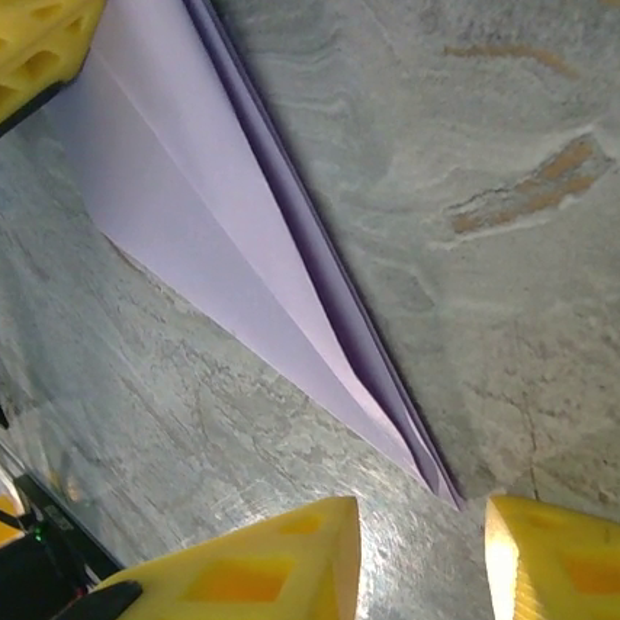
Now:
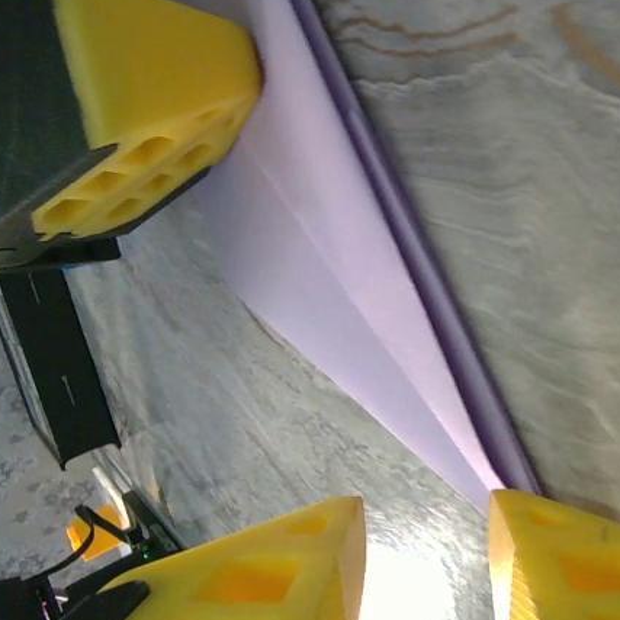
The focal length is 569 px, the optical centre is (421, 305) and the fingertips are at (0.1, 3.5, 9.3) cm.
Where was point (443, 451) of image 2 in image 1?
[309, 367]
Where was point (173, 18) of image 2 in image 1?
out of view
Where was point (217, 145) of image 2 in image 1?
[65, 55]
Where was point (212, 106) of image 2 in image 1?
[50, 0]
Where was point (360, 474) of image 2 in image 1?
[226, 399]
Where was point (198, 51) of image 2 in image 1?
out of view
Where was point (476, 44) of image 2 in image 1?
out of view
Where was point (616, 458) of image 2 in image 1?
[438, 323]
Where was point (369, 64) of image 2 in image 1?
out of view
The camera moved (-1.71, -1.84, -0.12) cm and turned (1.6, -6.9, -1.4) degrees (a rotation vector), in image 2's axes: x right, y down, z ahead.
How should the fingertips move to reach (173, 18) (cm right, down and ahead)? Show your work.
Same point in image 1: out of view, so can't triangulate
Depth: about 11.8 cm
Right of the camera = (x - centre x) * depth / focal length = (173 - 421) * 11.8 / 569 = -5.1 cm
Down from the camera = (y - centre y) * depth / focal length = (18 - 305) * 11.8 / 569 = -6.0 cm
Offset = (right, down, depth) - fingertips = (-5.1, -6.0, 11.8) - (0.1, 3.5, 9.3) = (-5.2, -9.5, 2.5) cm
Between the fingers? no
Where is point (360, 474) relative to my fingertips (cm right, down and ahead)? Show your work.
Same point in image 1: (226, 399)
Lens distortion: small
With the camera's turn undone = (226, 399) rotated by (-1.6, 6.9, 1.4) degrees = (297, 408)
Disparity in y = 408 - 474 = -66 px
Pixels from centre = 408 - 305 = 103 px
Depth = (focal length * move down - pixels from centre * move ahead) / disparity = (569 * (-1.84) - 103 * (-0.12)) / (-66) = (-1046.96 - (-12.36)) / (-66) = -1034.6 / (-66) = 15.7 cm
Right of the camera = (x - centre x) * depth / focal length = (360 - 421) * 15.7 / 569 = -1.7 cm
Down from the camera = (y - centre y) * depth / focal length = (474 - 305) * 15.7 / 569 = 4.7 cm
Offset = (right, down, depth) - fingertips = (-1.7, 4.7, 15.7) - (0.1, 3.5, 9.3) = (-1.8, 1.2, 6.4) cm
Between the fingers? no
